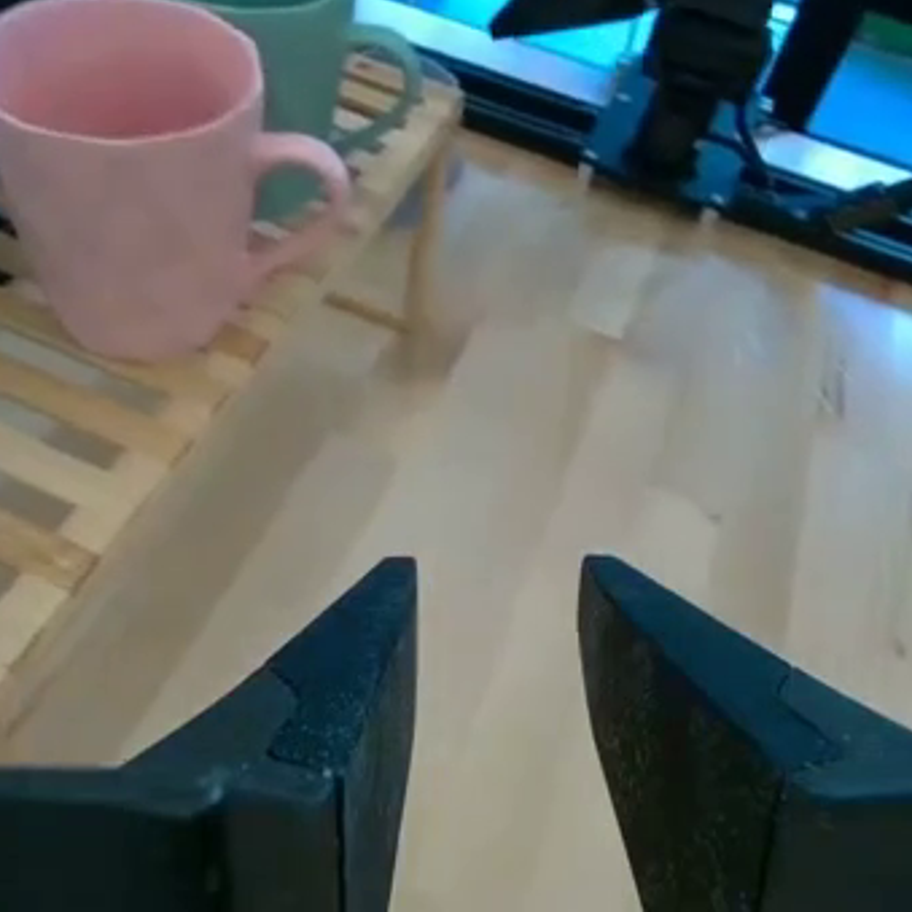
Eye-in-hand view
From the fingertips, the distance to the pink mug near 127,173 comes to 191 millimeters.
